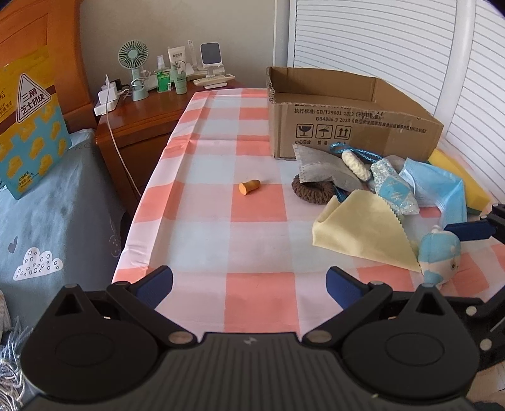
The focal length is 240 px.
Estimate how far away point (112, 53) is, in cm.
62.7
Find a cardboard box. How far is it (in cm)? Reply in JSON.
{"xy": [316, 107], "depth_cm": 23.3}
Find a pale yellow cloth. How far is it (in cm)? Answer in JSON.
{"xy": [362, 227], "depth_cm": 19.4}
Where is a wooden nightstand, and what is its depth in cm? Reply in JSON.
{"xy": [142, 126], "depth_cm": 52.4}
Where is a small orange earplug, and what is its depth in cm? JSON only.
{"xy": [244, 187], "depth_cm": 24.1}
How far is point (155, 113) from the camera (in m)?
0.54
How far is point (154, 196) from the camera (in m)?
0.25
